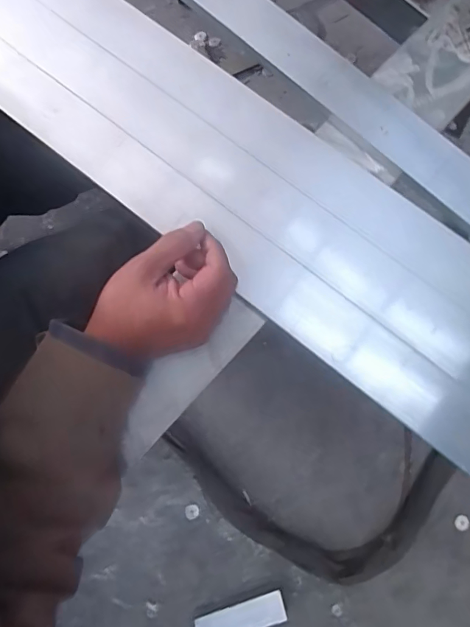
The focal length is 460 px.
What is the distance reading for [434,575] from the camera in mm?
997

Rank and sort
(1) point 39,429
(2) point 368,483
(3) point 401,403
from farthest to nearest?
(2) point 368,483 > (3) point 401,403 > (1) point 39,429

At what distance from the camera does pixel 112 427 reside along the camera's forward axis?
1.328 ft

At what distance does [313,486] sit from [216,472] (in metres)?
0.196

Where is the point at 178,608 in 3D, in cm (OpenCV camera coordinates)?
(-10.2, 52.7, 100.1)

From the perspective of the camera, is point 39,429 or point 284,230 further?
point 284,230

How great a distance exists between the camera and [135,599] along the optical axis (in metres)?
1.011

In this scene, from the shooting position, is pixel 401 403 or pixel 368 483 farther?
pixel 368 483

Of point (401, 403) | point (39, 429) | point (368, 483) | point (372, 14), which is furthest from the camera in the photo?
point (368, 483)

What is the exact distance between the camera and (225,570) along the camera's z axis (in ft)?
3.278

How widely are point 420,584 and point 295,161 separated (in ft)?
2.969

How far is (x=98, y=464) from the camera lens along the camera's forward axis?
402 mm

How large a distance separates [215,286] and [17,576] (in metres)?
0.241

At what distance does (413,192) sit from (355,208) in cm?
6.6

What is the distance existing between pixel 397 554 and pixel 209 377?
70.4cm

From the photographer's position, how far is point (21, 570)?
0.372m

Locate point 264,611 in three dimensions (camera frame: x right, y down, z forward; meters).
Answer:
(0.059, 0.524, 0.977)

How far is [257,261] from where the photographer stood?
1.486 feet

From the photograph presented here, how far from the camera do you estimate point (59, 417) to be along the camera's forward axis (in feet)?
1.255

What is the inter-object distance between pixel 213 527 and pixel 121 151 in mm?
793

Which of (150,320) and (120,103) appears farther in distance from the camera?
(120,103)

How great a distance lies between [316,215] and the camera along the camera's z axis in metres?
0.449

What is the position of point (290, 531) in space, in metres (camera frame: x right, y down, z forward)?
(0.111, 0.405, 1.002)
